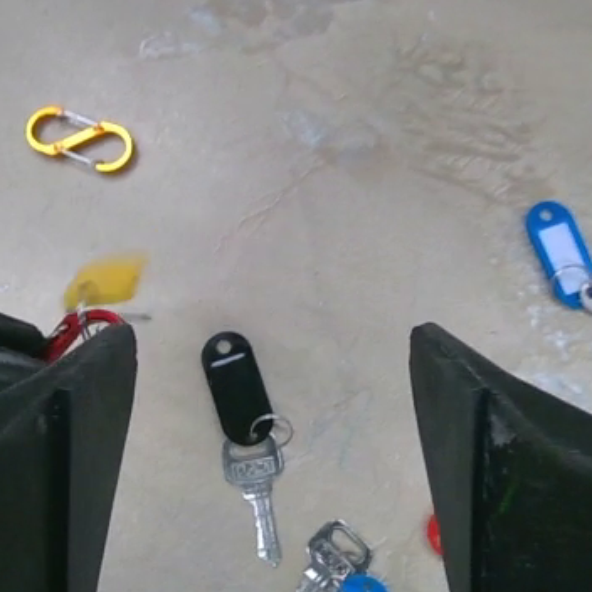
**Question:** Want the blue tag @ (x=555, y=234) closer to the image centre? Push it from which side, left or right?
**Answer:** right

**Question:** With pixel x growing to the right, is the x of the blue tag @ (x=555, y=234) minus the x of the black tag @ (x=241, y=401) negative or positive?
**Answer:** positive

